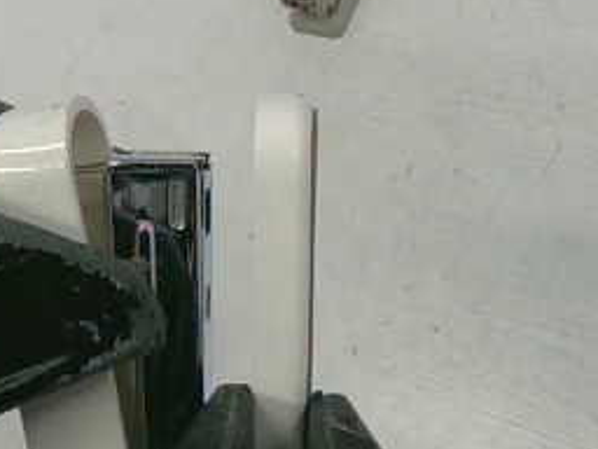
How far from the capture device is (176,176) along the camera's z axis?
14.5cm

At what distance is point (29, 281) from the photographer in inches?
4.82

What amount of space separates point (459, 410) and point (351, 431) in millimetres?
297

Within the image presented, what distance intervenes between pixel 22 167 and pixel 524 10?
38.0 centimetres

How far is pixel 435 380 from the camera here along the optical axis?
16.30 inches

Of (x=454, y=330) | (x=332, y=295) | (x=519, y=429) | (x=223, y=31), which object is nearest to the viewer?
(x=519, y=429)

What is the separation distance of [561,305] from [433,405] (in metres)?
0.07

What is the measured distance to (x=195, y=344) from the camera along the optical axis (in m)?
0.15

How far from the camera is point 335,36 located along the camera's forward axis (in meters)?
0.50

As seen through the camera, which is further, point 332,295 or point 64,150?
point 332,295

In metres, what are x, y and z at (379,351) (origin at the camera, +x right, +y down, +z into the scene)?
(0.038, 0.060, 0.428)

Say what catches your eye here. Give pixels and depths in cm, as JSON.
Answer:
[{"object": "metal inner bar", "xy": [167, 265], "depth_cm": 14.5}]

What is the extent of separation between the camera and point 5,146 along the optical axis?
135mm

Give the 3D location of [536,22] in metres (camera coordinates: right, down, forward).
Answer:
(0.117, -0.099, 0.463)

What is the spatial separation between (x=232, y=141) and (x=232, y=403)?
0.37m

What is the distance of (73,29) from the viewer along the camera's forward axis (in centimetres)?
57.2

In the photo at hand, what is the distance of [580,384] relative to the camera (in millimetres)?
392

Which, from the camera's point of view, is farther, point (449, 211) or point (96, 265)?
point (449, 211)
